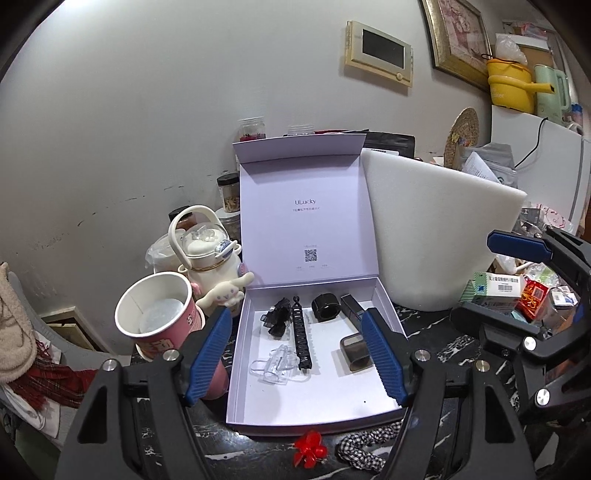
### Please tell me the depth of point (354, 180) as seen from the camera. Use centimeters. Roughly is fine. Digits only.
38

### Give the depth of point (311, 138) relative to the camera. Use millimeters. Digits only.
340

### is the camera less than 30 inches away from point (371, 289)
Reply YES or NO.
YES

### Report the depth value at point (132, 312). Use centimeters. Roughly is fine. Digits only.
19

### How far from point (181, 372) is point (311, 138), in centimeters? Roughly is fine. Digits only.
36

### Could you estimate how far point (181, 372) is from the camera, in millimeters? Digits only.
66

